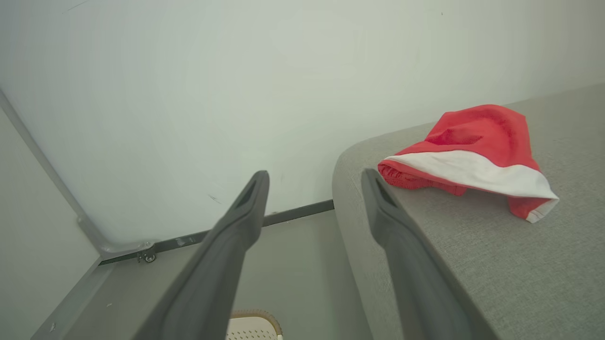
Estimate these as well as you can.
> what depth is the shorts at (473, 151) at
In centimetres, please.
That's 24.7 centimetres.
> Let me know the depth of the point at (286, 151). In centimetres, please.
81.0 centimetres, roughly.
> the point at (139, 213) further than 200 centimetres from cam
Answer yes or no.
no
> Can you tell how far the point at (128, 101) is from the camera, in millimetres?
Close to 701 millimetres.
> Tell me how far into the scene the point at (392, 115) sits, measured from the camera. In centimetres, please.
It's 77.6 centimetres away.
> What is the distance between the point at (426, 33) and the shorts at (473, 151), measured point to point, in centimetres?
Somewhere around 60.0 centimetres.
